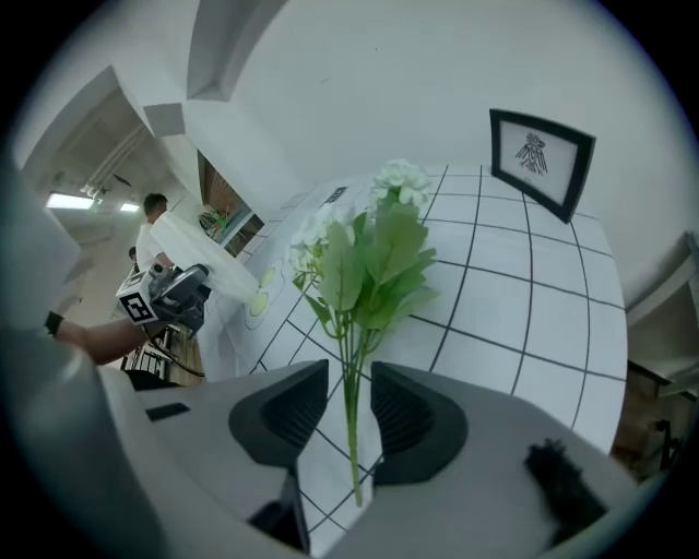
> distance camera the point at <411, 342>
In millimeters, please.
136 millimetres
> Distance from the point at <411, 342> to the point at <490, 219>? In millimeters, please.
180 millimetres
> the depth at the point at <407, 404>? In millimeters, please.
65 millimetres
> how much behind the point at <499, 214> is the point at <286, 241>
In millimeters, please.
194 millimetres
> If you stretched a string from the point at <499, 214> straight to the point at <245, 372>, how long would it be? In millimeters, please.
410 millimetres
